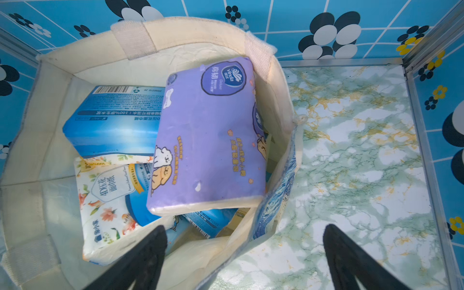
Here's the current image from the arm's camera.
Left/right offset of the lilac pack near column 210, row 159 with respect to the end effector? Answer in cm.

With respect to the gripper tips, the lateral displacement of the lilac pack is 2.5 cm left.

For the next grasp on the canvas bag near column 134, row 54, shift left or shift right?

Relative to the end effector, the canvas bag falls on the left.

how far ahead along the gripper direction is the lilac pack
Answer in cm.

Along the gripper's pointing direction, the lilac pack lies ahead of the fingertips by 4.6 cm.

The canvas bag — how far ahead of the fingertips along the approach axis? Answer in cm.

The remaining forward travel before the fingers are even with the canvas bag is 16.2 cm.

